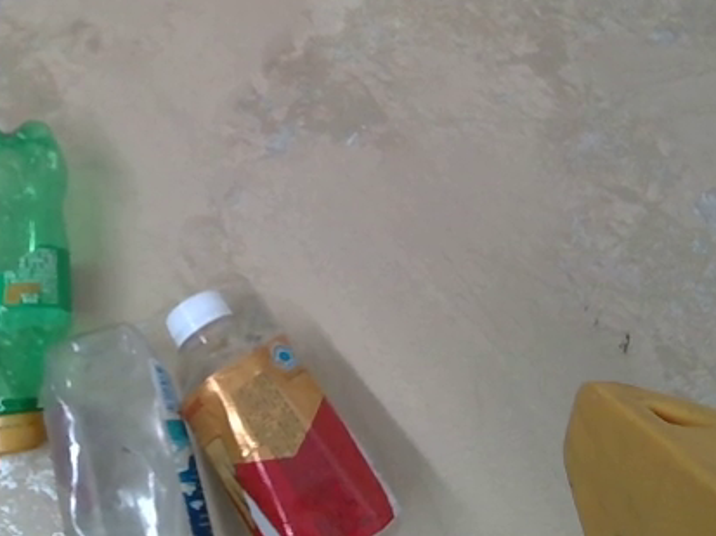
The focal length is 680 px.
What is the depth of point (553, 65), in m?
0.430
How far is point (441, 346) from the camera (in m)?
0.353
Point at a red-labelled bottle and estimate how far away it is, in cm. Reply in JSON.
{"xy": [292, 467], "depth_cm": 27.4}
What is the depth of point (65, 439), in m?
0.292
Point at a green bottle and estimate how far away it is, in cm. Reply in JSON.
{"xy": [4, 262], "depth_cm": 32.0}
